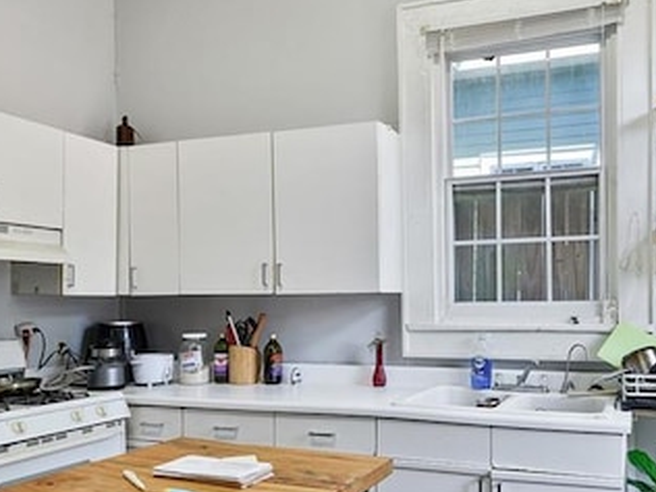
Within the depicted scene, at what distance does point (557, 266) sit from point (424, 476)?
114 centimetres

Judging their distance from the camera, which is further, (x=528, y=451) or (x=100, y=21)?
(x=100, y=21)

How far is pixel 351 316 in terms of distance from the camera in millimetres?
3286

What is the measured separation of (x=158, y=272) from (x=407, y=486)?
1727 millimetres

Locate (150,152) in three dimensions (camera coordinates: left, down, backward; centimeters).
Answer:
(88, -47, -353)

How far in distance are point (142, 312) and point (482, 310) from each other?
6.61 feet

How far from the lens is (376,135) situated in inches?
116

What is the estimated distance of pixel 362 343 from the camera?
324 centimetres

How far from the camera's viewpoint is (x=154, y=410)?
305 centimetres

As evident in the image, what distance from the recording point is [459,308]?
3025 millimetres

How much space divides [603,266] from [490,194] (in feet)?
2.11

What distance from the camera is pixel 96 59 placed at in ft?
13.1

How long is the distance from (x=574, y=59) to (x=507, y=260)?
97 centimetres

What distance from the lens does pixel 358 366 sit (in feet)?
10.6

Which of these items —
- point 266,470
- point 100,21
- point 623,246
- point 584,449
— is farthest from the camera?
point 100,21

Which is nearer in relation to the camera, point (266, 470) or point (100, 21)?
point (266, 470)

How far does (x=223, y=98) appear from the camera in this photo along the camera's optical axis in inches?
148

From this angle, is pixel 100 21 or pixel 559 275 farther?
pixel 100 21

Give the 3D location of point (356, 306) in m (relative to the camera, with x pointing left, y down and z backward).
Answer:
(-0.16, 0.31, -3.28)

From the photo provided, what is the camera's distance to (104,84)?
404 centimetres

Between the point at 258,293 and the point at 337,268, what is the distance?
1.57 feet

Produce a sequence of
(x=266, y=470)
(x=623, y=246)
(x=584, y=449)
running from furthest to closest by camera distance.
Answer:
(x=623, y=246), (x=584, y=449), (x=266, y=470)

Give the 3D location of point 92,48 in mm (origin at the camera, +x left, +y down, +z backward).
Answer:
(1289, -1103, -3984)
